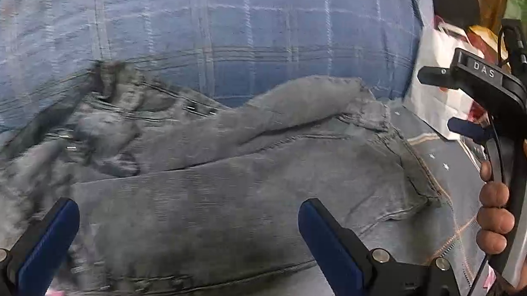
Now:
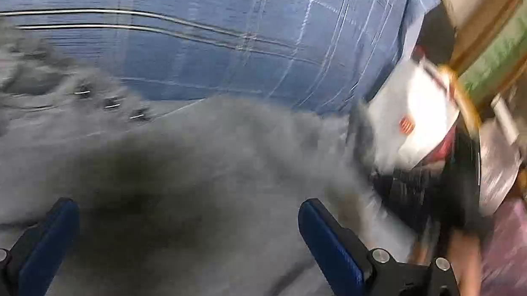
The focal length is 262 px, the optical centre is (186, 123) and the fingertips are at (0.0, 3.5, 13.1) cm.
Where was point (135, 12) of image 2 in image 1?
[214, 49]
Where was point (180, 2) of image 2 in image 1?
[241, 37]
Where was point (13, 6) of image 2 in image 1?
[134, 56]
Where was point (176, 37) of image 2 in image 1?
[245, 60]
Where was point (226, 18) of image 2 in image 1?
[274, 40]
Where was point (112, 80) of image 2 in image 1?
[209, 98]
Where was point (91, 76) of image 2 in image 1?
[194, 97]
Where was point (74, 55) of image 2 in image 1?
[181, 84]
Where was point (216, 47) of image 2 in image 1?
[274, 62]
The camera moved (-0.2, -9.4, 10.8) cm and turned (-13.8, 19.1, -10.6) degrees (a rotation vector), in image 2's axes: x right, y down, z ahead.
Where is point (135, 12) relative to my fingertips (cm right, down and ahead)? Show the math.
Same point in image 1: (214, 49)
Lens distortion: too large to triangulate
Depth ≈ 23.1 cm
Right of the camera ≈ -4.9 cm
Down from the camera ≈ -10.6 cm
Offset = (right, down, depth) - fingertips = (-4.9, -10.6, 23.1) - (0.0, 3.5, 13.1) = (-4.9, -14.1, 10.0) cm
Between the fingers? no
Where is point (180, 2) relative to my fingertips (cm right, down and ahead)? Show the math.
Same point in image 1: (241, 37)
Lens distortion: small
Corrected for the turn = (241, 37) rotated by (13.8, -19.1, 10.6) degrees = (176, -32)
Shift in y = -32 - 2 = -34 px
Pixels from centre = -32 - 123 = -155 px
Depth = (focal length * move down - pixels from centre * move ahead) / shift = (262 * (-9.4) - (-155) * 10.8) / (-34) = (-2462.8 - (-1674)) / (-34) = -788.8 / (-34) = 23.2 cm
Right of the camera ≈ -0.6 cm
Down from the camera ≈ -11.6 cm
Offset = (right, down, depth) - fingertips = (-0.6, -11.6, 23.2) - (0.0, 3.5, 13.1) = (-0.6, -15.1, 10.1) cm
Between the fingers? no
